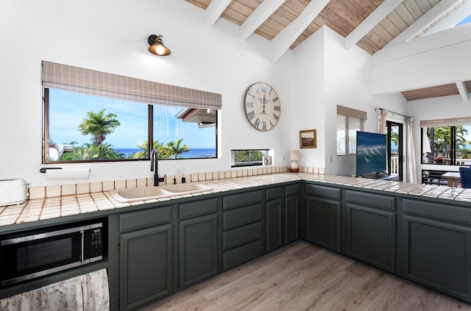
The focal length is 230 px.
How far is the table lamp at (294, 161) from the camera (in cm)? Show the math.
Edges: (293, 150), (293, 172)
True size ~ 36.9 cm
Apparent size = 172 - 150 = 22 px
Distance from the camera = focal length * true size / apparent size = 230 * 36.9 / 22 = 385.8 cm
